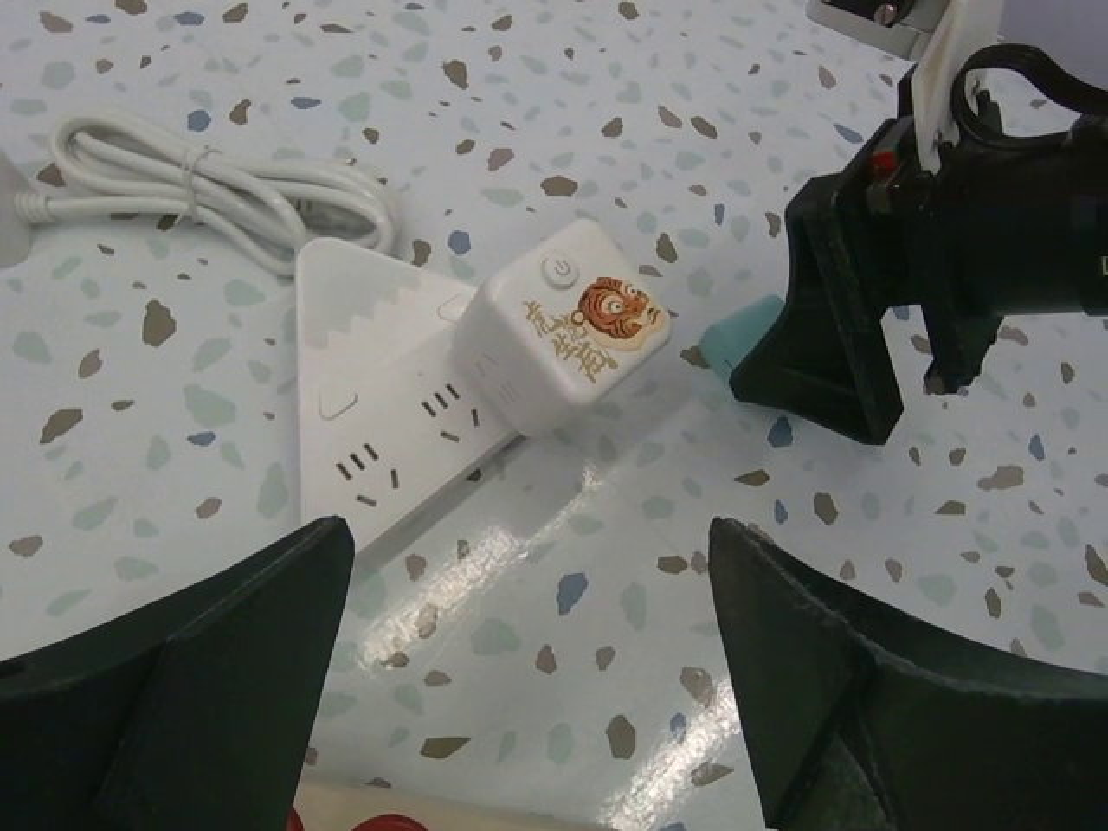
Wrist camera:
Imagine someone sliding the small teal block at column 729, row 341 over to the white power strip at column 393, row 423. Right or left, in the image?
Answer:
Left
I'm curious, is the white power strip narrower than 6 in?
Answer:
Yes
